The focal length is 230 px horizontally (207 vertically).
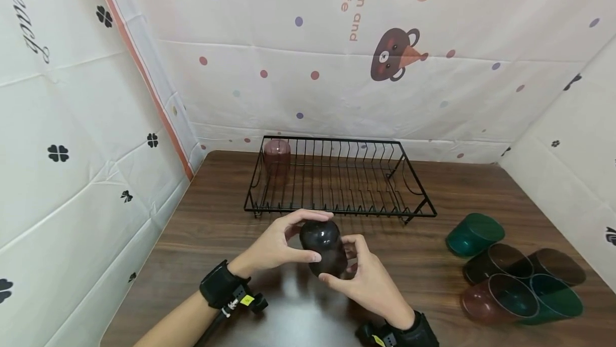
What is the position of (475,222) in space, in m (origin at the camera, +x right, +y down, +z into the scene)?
(0.355, 0.115, 0.502)

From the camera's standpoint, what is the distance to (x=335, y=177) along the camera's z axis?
2.170 ft

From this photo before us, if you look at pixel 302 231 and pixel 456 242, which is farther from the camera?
pixel 456 242

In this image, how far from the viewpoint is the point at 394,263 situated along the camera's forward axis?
52.4 centimetres

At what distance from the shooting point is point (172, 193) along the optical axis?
668 mm

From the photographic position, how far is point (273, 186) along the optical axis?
0.632 metres

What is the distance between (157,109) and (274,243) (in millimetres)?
447

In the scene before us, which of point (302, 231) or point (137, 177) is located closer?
point (302, 231)

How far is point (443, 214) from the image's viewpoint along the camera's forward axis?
2.139 feet

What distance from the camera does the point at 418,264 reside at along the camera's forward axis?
52.7 centimetres

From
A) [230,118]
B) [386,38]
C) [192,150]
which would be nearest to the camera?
[386,38]

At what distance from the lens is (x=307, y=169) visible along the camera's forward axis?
69.1 centimetres

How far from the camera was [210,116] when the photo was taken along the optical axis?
66.2cm

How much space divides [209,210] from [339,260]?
0.366m

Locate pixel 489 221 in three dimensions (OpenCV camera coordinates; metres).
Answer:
(0.378, 0.111, 0.494)

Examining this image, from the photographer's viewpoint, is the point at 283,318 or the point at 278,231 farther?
the point at 283,318

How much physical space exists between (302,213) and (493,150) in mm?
729

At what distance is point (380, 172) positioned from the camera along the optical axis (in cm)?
68.5

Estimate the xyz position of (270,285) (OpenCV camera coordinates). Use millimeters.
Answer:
(-76, 254, 478)

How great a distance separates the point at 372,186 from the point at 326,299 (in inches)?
13.29

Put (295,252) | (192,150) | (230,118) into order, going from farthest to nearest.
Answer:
(192,150), (230,118), (295,252)

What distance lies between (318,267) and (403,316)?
0.485ft

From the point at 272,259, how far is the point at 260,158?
13.05 inches
